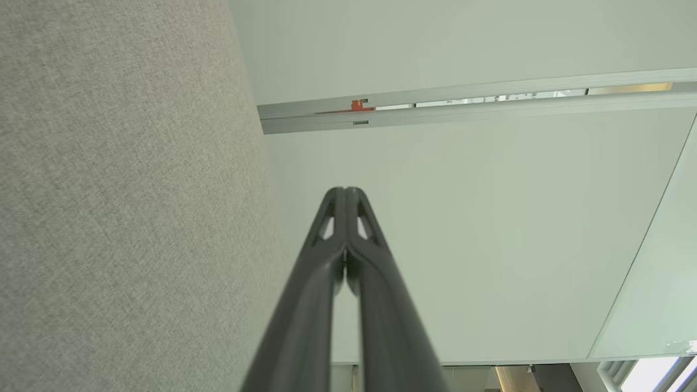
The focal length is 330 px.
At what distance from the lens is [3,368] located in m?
0.119

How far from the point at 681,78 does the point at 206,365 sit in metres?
0.967

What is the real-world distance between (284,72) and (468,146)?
0.449 meters

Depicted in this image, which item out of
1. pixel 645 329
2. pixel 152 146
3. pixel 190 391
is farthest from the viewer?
pixel 645 329

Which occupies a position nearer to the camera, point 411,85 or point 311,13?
point 311,13

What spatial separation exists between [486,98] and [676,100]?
0.405m

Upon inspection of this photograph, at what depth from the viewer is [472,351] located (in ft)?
3.866

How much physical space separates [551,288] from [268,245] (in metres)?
0.949

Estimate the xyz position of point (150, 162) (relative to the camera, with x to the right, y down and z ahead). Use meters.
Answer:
(-0.129, -0.022, 0.203)

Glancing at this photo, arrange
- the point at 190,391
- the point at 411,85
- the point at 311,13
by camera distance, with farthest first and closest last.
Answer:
the point at 411,85
the point at 311,13
the point at 190,391

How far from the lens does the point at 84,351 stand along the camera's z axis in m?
0.155

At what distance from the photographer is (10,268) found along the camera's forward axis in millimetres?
122

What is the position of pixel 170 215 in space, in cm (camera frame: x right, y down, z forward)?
(-12.4, 1.3, 22.1)

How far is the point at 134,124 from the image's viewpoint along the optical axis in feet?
0.624

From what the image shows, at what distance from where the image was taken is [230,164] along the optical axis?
1.032ft

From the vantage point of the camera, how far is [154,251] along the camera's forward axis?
0.205 m

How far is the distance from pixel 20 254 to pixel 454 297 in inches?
41.79

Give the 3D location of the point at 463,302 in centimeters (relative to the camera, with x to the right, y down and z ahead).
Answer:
(36.2, 33.4, 104.7)

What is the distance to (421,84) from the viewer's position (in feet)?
2.219

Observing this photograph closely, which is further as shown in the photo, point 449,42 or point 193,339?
point 449,42

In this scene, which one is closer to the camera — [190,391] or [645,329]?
[190,391]

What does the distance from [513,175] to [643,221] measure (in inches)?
15.72

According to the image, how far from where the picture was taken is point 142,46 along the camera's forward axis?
0.198 meters
